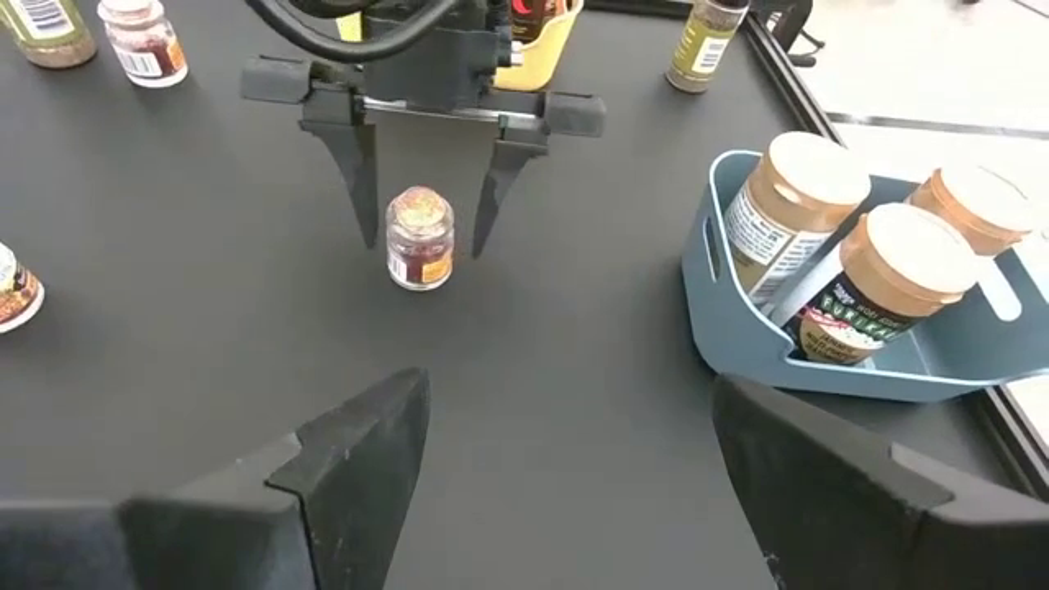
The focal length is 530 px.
**Sanity check: how long is the small cork-topped jar really, in centimeters?**
6 centimetres

**Estimate the distance from the camera to the small cork-topped jar. Use centimeters.**
30 centimetres

**1.7 centimetres wide hole, the small cork-topped jar pass or not**
No

